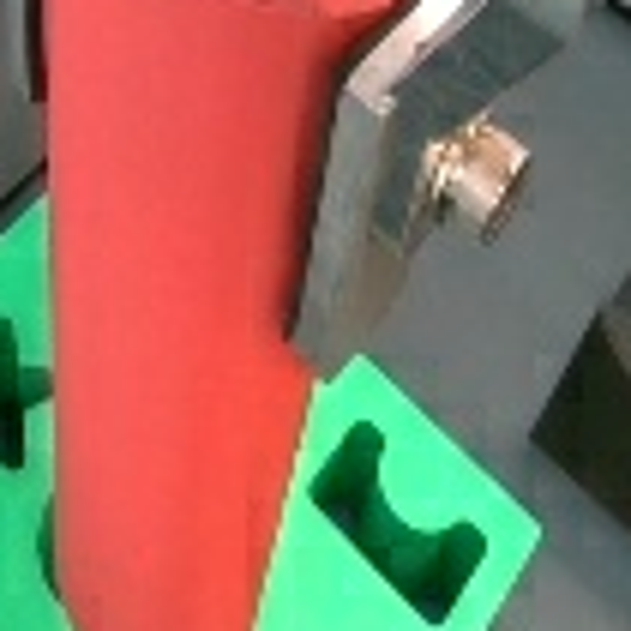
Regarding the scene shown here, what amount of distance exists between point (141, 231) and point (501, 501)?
10.94 inches

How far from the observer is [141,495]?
0.179 meters

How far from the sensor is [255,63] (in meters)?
0.126

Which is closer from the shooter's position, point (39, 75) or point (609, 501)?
point (39, 75)

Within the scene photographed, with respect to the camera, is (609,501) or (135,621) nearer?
(135,621)

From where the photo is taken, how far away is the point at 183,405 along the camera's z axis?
0.538 ft

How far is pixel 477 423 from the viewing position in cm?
47.1

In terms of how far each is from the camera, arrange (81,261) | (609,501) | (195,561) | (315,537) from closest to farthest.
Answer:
(81,261) < (195,561) < (315,537) < (609,501)

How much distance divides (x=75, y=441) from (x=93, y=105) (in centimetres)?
6.5

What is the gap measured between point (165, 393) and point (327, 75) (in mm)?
54

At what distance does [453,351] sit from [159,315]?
1.142 feet

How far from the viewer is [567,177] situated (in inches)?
21.95

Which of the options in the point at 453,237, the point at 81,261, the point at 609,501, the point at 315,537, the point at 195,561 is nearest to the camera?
the point at 81,261

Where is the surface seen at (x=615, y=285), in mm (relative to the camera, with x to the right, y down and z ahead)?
(152, -11, 526)

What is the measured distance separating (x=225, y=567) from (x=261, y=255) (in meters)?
0.069

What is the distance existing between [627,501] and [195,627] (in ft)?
0.966

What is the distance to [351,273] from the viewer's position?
13.9cm

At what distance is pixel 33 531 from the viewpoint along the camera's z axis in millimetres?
350

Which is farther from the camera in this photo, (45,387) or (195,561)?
(45,387)

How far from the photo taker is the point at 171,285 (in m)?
0.149

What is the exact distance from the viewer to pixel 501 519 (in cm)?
39.2

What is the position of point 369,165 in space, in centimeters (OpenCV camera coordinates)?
(0.6, -1.4, 12.4)

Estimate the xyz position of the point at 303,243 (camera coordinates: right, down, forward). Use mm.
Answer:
(-2, -8, 150)
